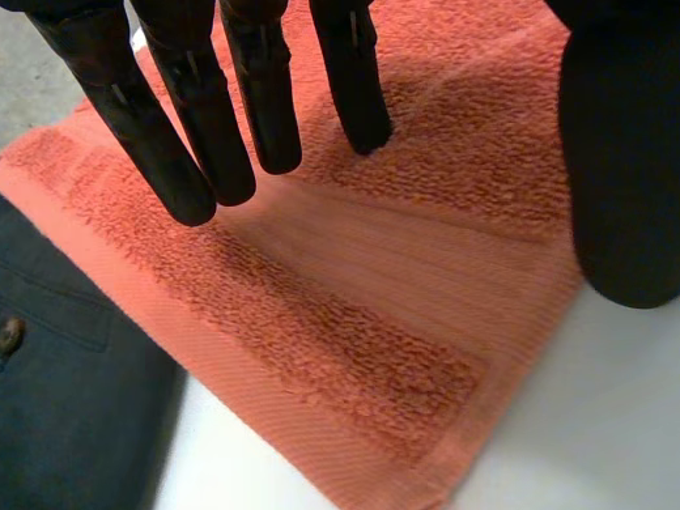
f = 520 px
How much farther from the viewer is the spot at (41, 230) than the towel near (357, 310) in centimetres? Round it.
=> Around 10 cm, I think.
the camera and the button near (9, 335) more than 49 cm apart?
=> no
Range to the spot at (679, 421) in centimetres? Round it.
=> Approximately 9 cm.
What is the depth value of the spot at (532, 430) in centimetres? Round it.
=> Close to 10 cm.
